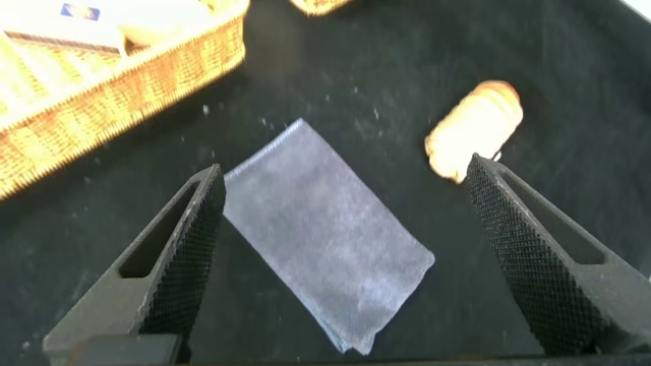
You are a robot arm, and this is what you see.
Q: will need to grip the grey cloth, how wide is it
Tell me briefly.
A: Best guess: 112 mm.
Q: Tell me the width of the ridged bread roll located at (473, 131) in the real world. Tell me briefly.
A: My estimate is 65 mm.
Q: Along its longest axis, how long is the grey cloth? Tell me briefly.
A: Maybe 179 mm.
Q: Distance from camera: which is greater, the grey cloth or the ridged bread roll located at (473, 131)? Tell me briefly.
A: The ridged bread roll is the farther one.
